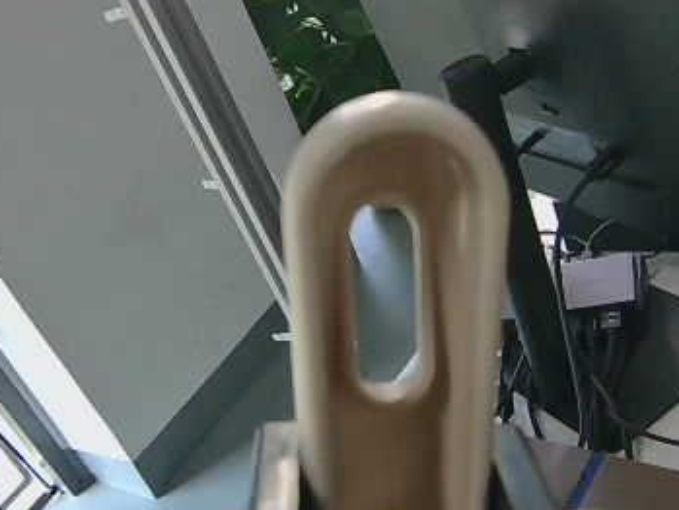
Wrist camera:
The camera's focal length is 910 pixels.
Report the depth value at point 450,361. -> Approximately 13 centimeters.
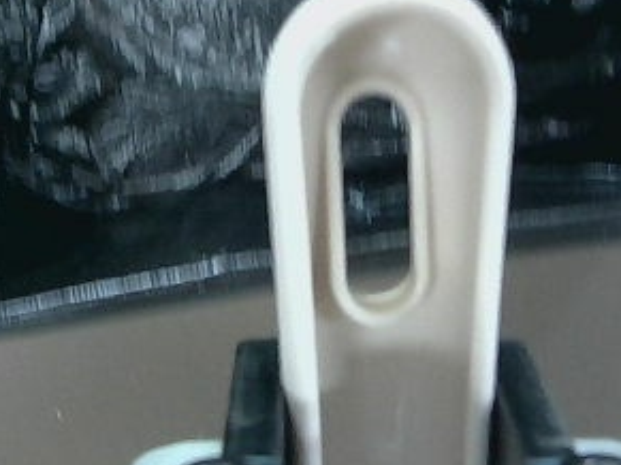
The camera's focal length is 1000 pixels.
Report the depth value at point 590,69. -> Approximately 34 centimeters.
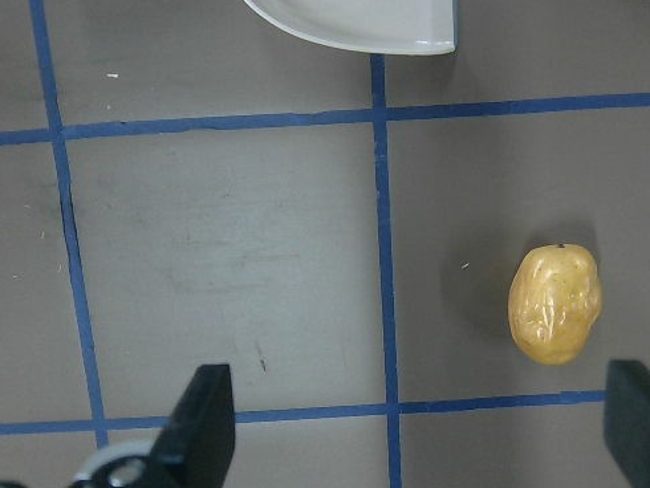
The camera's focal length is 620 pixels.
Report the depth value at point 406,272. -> Approximately 48 centimeters.
